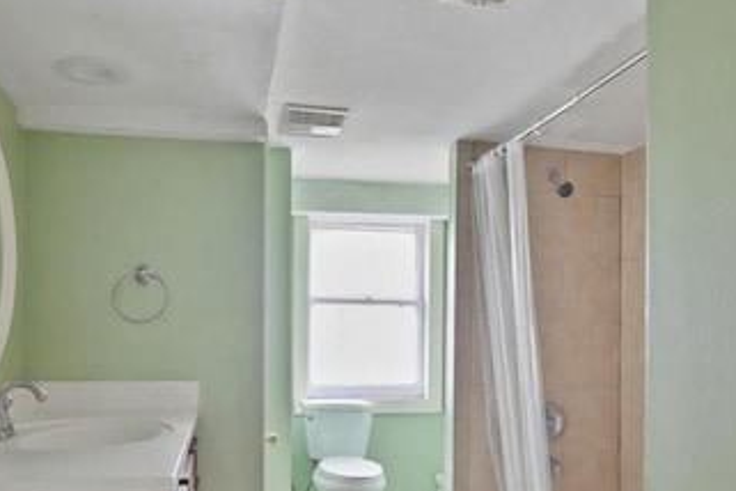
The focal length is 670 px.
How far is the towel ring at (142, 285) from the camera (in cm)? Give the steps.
Endpoints: (140, 262), (140, 325)
True span ≈ 22.6 cm
Span in the image = 325 − 262 = 63 px
Depth = focal length × true span / span in the image = 670 × 22.6 / 63 = 240.3 cm
